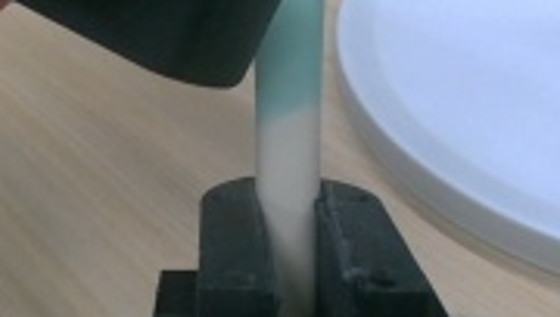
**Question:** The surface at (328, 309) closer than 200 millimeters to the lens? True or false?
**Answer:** true

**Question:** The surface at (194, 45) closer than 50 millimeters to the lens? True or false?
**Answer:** false

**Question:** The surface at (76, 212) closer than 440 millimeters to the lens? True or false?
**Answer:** true

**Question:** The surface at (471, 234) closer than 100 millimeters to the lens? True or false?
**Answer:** false

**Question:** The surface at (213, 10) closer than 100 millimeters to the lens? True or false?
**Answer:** true

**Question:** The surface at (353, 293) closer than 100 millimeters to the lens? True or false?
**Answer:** true

